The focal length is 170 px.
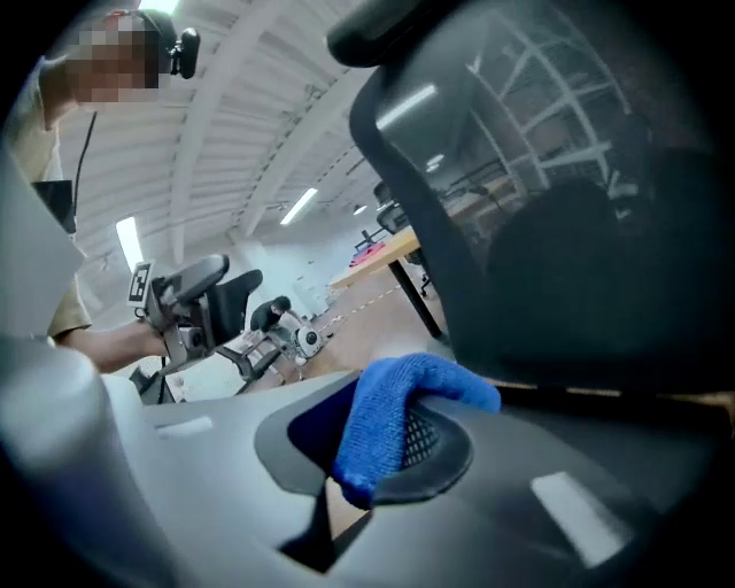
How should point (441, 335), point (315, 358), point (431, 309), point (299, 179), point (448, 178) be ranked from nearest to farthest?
point (448, 178) → point (441, 335) → point (431, 309) → point (315, 358) → point (299, 179)

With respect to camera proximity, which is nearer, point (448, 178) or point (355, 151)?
point (448, 178)

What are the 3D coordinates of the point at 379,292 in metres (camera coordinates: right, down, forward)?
(0.172, 0.063, 2.919)

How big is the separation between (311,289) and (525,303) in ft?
14.482

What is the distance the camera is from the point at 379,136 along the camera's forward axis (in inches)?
8.21

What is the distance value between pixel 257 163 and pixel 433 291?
3.169 m

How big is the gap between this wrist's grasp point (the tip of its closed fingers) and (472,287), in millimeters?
164

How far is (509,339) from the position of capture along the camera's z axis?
169mm

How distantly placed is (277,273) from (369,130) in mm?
4220

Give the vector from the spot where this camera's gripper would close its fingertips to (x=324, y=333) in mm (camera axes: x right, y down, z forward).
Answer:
(-722, 680, 2614)

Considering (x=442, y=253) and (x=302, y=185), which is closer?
(x=442, y=253)

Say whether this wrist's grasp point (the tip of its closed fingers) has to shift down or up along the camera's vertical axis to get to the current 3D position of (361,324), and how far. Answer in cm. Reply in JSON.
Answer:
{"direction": "down", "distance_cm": 40.2}

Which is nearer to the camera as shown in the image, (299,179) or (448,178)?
(448,178)

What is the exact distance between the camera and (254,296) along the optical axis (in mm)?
3246

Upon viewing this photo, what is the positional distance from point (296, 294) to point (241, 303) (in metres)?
4.215

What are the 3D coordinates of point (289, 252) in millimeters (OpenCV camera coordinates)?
(-2094, -963, 4298)

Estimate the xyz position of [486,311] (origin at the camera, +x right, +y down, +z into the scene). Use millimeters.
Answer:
(140, 28, 184)

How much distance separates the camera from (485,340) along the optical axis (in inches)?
7.69

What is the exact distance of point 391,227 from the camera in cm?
140.8

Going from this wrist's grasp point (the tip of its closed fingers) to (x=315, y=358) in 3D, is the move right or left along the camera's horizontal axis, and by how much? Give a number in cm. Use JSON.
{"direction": "left", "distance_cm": 67.6}

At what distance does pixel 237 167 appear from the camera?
187.0 centimetres

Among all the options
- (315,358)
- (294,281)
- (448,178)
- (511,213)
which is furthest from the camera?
(294,281)

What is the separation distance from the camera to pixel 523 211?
0.123 metres

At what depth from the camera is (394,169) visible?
0.217 m

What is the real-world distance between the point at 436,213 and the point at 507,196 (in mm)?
83

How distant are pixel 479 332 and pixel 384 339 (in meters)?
1.392

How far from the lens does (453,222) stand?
184mm
